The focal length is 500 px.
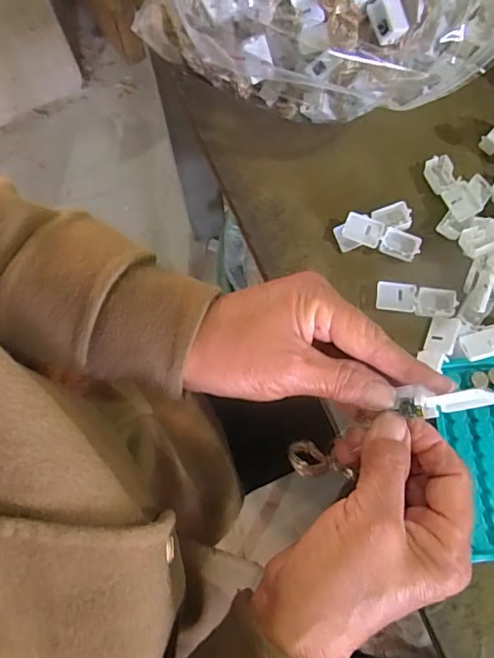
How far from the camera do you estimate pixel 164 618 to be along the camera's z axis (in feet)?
0.70

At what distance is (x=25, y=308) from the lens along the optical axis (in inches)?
9.74

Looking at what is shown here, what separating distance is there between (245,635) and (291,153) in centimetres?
32.8

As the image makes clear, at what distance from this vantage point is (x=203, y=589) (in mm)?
334

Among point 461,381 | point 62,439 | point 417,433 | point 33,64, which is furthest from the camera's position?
point 33,64

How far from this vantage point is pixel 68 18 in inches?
50.53

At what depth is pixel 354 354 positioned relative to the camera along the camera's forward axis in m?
0.25

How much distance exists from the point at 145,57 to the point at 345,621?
51.37 inches

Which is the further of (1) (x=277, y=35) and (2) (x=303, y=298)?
(1) (x=277, y=35)

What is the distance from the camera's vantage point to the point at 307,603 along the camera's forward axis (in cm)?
20.8

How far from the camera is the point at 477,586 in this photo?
308 mm

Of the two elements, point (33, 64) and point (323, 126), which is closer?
point (323, 126)

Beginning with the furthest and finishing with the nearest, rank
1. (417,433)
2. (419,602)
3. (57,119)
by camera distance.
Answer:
(57,119), (417,433), (419,602)

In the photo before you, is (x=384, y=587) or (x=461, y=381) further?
(x=461, y=381)

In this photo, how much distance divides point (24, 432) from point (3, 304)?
88 mm

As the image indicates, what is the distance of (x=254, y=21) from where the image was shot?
35.0 centimetres

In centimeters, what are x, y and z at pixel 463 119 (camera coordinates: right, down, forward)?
(16.9, -16.3, 40.2)

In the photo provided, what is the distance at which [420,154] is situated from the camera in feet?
1.28

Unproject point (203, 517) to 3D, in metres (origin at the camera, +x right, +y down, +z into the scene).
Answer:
(-0.033, 0.143, 0.372)

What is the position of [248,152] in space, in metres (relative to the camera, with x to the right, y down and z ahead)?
(0.001, -0.136, 0.395)

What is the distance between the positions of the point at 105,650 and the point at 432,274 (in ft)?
1.01

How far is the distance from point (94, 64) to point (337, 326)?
1.27m

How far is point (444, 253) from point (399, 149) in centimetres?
9.1
